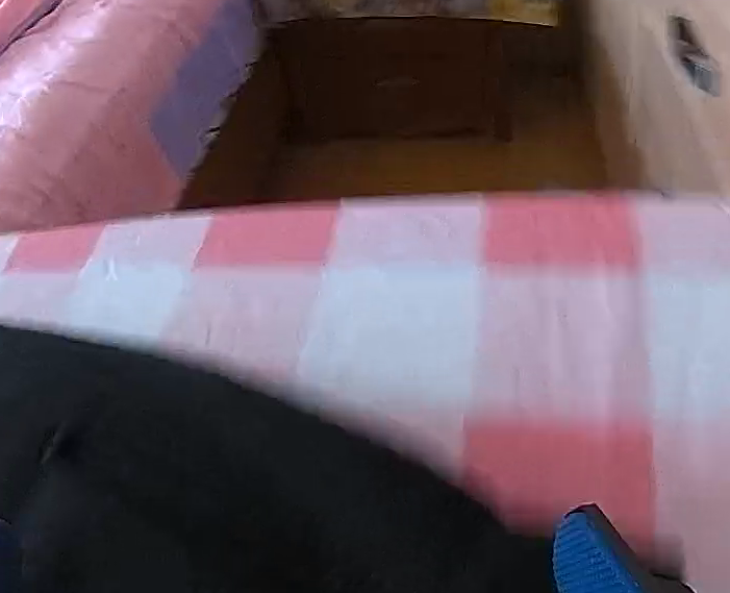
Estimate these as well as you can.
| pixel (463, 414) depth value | 19.3 cm |
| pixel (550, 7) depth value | 100.3 cm |
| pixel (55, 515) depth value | 17.6 cm |
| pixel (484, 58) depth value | 114.9 cm |
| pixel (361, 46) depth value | 117.3 cm |
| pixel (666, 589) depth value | 8.2 cm |
